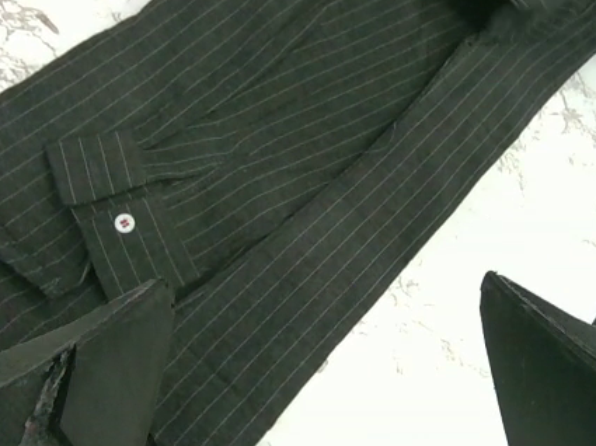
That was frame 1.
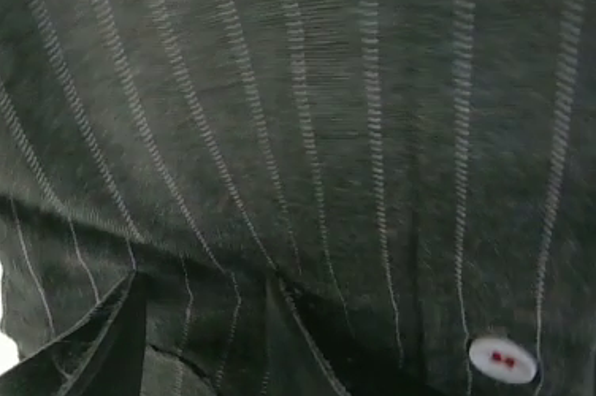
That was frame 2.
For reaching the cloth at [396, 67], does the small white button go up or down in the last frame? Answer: up
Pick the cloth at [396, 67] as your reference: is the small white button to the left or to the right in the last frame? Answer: right
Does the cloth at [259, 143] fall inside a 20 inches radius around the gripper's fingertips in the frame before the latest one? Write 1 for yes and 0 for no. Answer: 1
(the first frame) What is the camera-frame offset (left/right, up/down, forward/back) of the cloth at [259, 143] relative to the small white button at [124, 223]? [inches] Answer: right 2.9, then up 2.2, then forward 2.2
